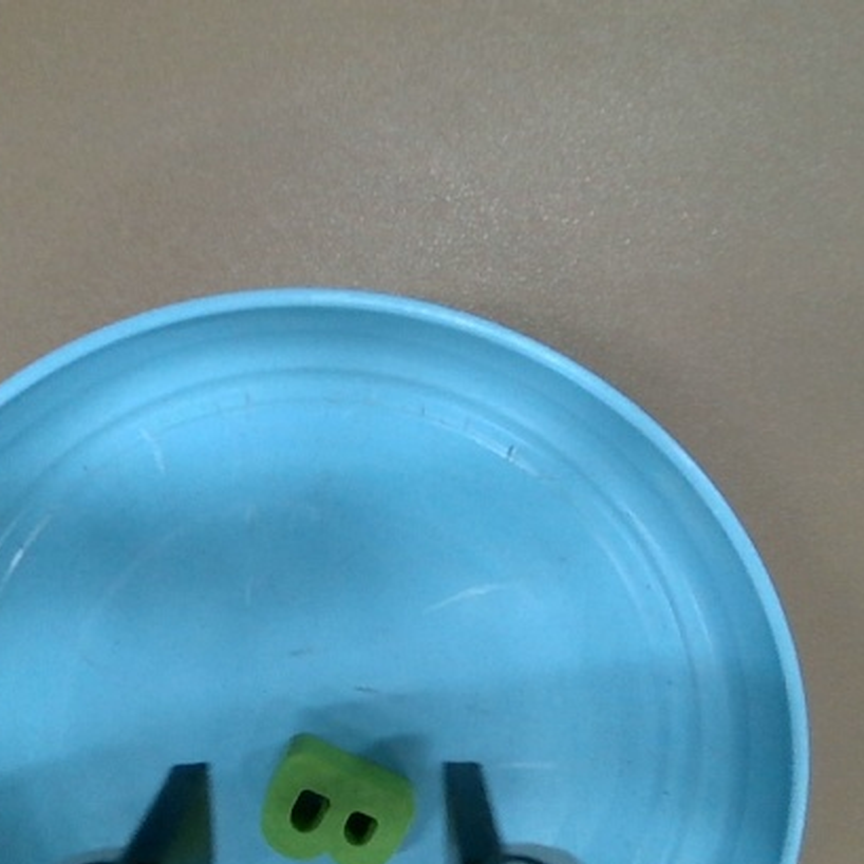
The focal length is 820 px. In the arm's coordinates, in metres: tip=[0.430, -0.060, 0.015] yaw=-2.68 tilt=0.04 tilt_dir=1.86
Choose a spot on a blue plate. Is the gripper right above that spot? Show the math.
Blue plate: at (254, 518)
Where the gripper would land: (328, 778)
Offset right in the picture ≈ -0.015 m
Offset up in the picture ≈ 0.055 m
Picture right, in the arm's axes = (cos(yaw), sin(yaw)) = (cos(-2.68), sin(-2.68)) = (-0.895, -0.445)
Picture up, in the arm's axes = (-sin(yaw), cos(yaw)) = (0.445, -0.895)
Move = offset right · picture right + offset up · picture up = -0.015 · (-0.895, -0.445) + 0.055 · (0.445, -0.895) = (0.038, -0.043) m
Target = tip + move = (0.430, -0.060) + (0.038, -0.043) = (0.468, -0.103) m
Length of the move = √(0.038² + (-0.043)²) = 0.057 m
Lined up (within 0.02 m)? 0.057 ≥ 0.02, so no
